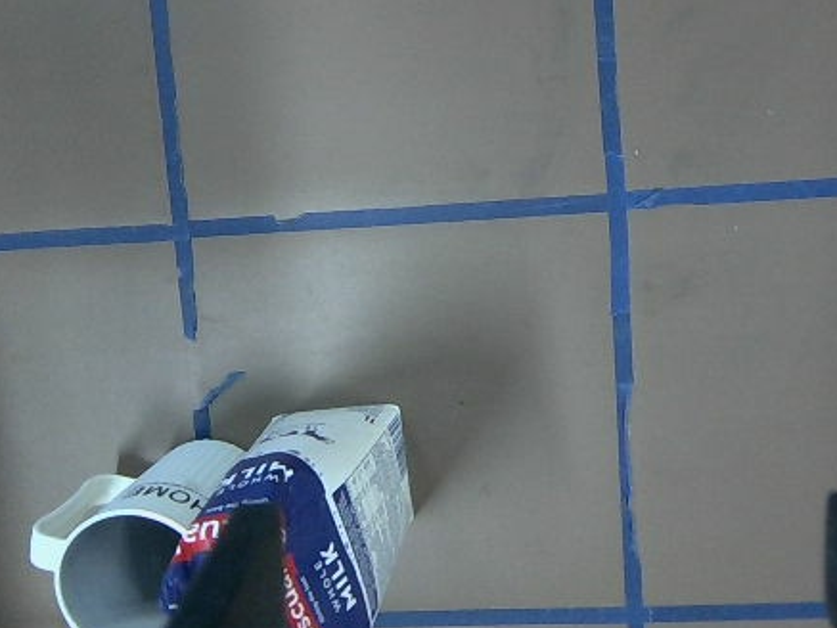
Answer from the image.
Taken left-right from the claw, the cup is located 21.2 centimetres to the left.
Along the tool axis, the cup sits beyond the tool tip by 29.3 centimetres.
